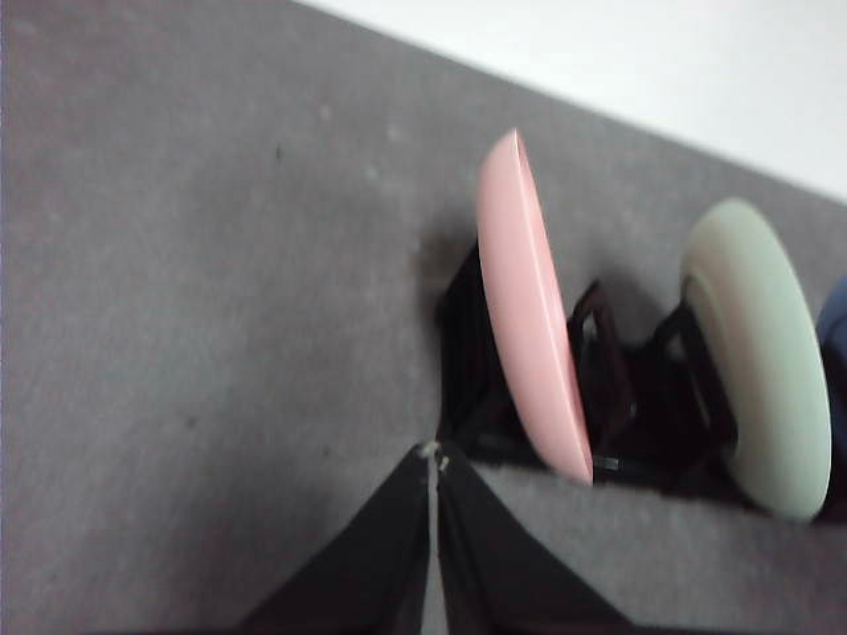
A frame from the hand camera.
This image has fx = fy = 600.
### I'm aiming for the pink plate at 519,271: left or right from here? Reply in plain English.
Hmm, right.

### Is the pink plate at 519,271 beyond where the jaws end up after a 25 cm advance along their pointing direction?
no

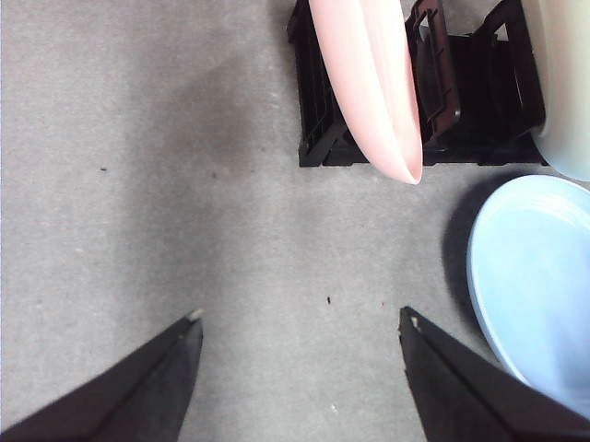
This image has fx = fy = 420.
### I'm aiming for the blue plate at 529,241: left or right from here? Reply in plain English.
Hmm, right.

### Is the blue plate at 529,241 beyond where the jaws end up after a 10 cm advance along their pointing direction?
yes

